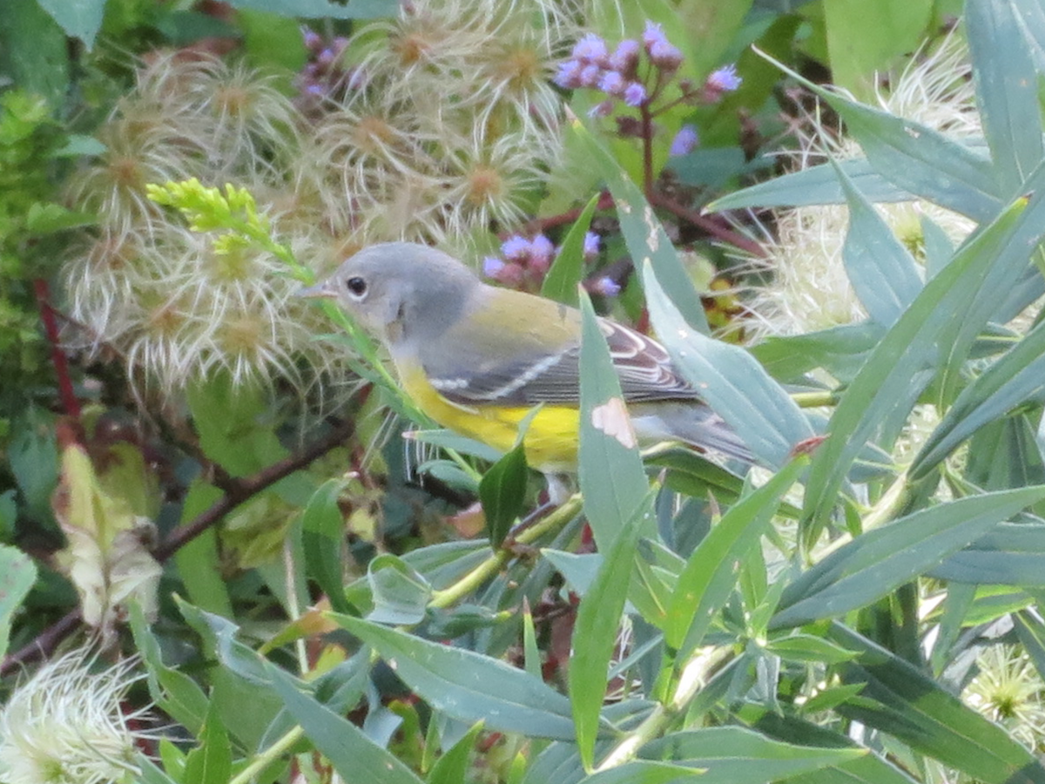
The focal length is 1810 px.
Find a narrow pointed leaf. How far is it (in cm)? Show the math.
Position in the image: (601, 633)
Edges: (584, 765), (647, 493)
Apparent span = sqrt((647 - 584)^2 + (765 - 493)^2) = 279 px
True span ≈ 6.3 cm
Depth = focal length * true span / apparent span = 1810 * 6.3 / 279 = 40.9 cm
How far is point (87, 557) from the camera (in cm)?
62.7
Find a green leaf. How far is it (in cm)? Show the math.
Position in the image: (918, 349)
Edges: (805, 506), (1043, 183)
Apparent span = sqrt((1043 - 805)^2 + (506 - 183)^2) = 401 px
True span ≈ 9.4 cm
Depth = focal length * true span / apparent span = 1810 * 9.4 / 401 = 42.4 cm
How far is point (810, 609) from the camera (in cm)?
41.5
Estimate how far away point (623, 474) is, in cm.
41.8
